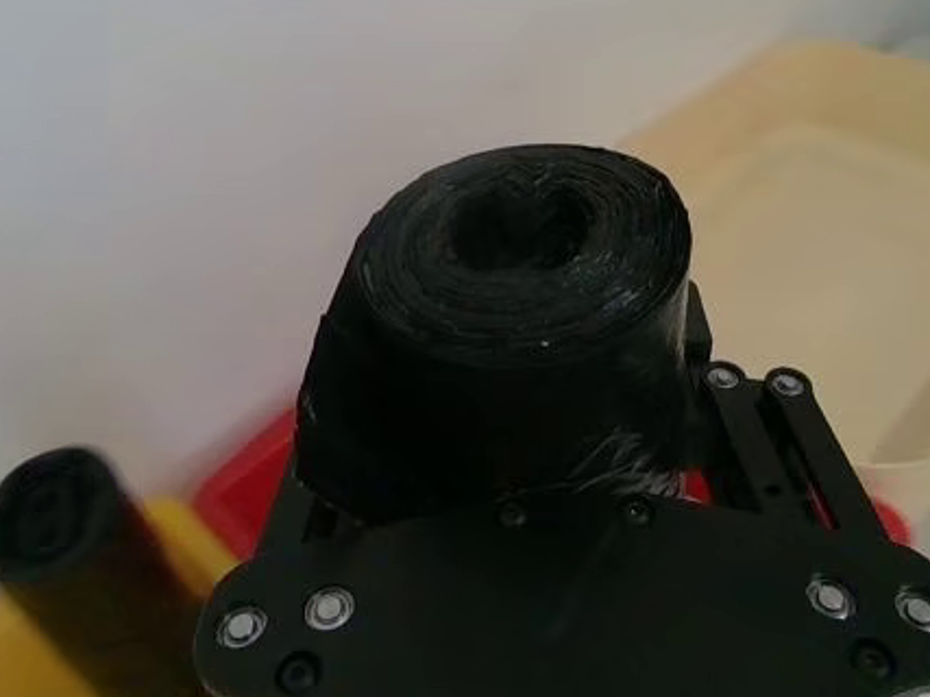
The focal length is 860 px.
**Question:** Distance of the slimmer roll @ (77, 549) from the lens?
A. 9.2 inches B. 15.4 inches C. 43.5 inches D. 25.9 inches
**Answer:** A

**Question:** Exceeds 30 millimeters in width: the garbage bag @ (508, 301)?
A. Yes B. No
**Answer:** A

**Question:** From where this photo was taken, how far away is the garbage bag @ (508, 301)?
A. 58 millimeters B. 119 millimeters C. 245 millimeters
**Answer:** B

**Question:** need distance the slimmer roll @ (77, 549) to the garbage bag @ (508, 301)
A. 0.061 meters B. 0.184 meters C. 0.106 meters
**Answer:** B

